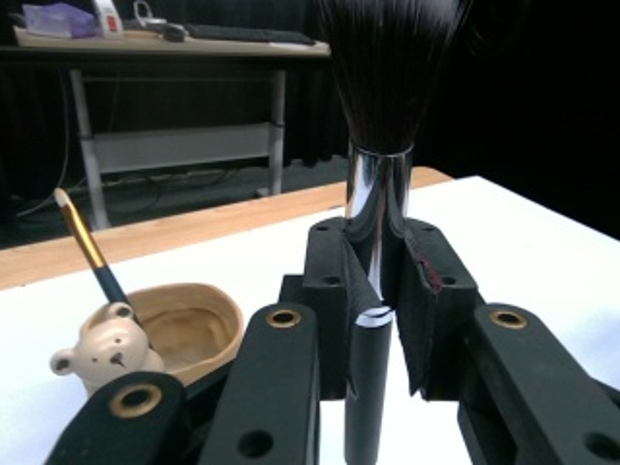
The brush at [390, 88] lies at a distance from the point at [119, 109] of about 1726 millimetres.
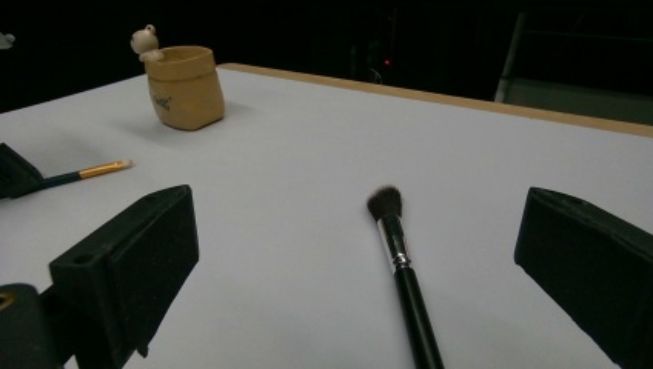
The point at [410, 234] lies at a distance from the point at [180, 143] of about 258 millimetres.
